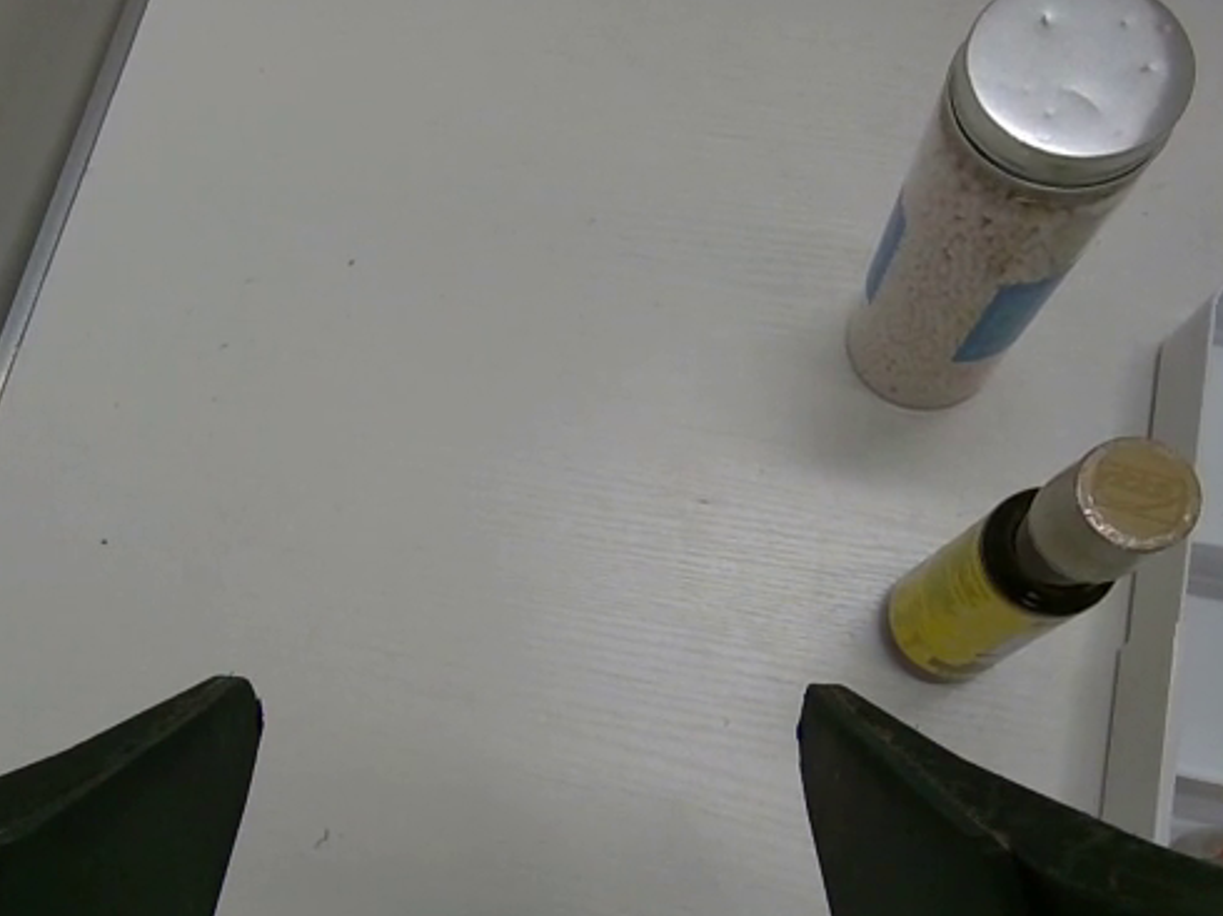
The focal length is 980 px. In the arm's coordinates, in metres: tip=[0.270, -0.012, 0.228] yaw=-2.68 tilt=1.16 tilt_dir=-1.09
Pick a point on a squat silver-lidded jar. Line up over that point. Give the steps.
Squat silver-lidded jar: at (1067, 91)
Going straight down, the gripper lands at: (572, 799)
Gap right in the image ≈ 0.131 m
Gap up in the image ≈ 0.164 m
Image right, in the arm's axes = (cos(yaw), sin(yaw)) = (cos(-2.68), sin(-2.68)) = (-0.895, -0.445)
Image up, in the arm's axes = (-sin(yaw), cos(yaw)) = (0.445, -0.895)
Move = gap right * image right + gap up * image up = 0.131 * (-0.895, -0.445) + 0.164 * (0.445, -0.895) = (-0.044, -0.205) m
Goal = tip + move = (0.270, -0.012) + (-0.044, -0.205) = (0.226, -0.217) m
Distance to move = sqrt((-0.044)^2 + (-0.205)^2) = 0.210 m
Lined up to begin with (within 0.02 m)? 0.210 >= 0.02, so no
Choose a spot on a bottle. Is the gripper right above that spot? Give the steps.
Bottle: at (1044, 557)
Going straight down, the gripper lands at: (572, 799)
Gap right in the image ≈ 0.122 m
Gap up in the image ≈ 0.050 m
Image right, in the arm's axes = (cos(yaw), sin(yaw)) = (cos(-2.68), sin(-2.68)) = (-0.895, -0.445)
Image up, in the arm's axes = (-sin(yaw), cos(yaw)) = (0.445, -0.895)
Move = gap right * image right + gap up * image up = 0.122 * (-0.895, -0.445) + 0.050 * (0.445, -0.895) = (-0.087, -0.099) m
Goal = tip + move = (0.270, -0.012) + (-0.087, -0.099) = (0.183, -0.111) m
Distance to move = sqrt((-0.087)^2 + (-0.099)^2) = 0.132 m
Lined up (within 0.02 m)? 0.132 >= 0.02, so no
